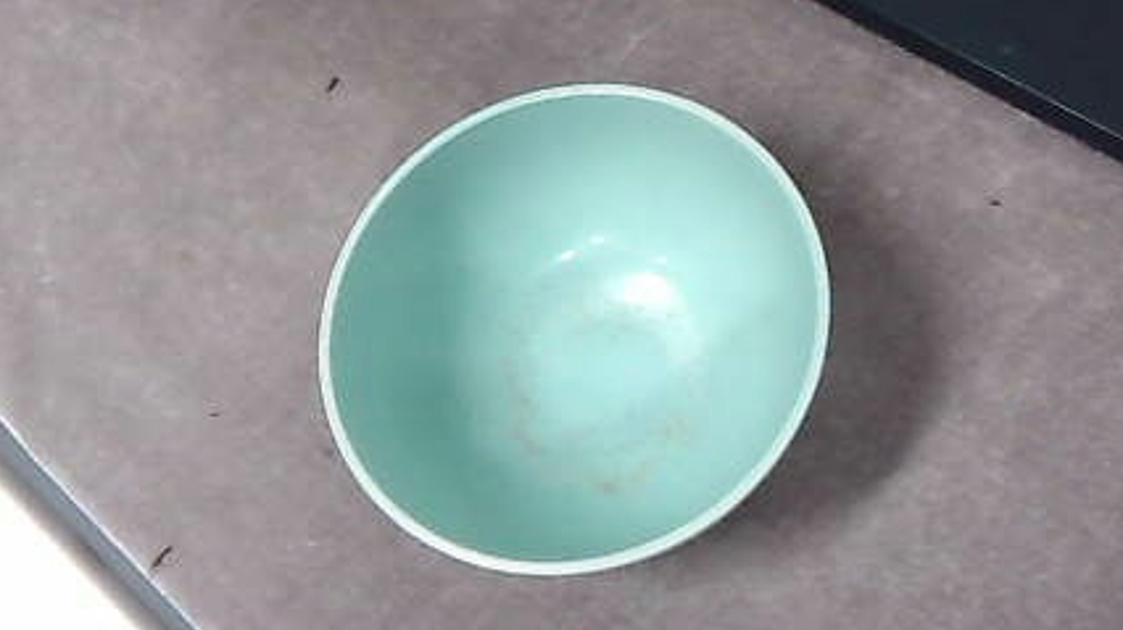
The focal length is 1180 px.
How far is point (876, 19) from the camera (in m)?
0.323
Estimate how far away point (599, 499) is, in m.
0.310
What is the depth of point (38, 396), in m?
0.386
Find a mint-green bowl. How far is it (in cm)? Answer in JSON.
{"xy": [575, 320], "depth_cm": 33.0}
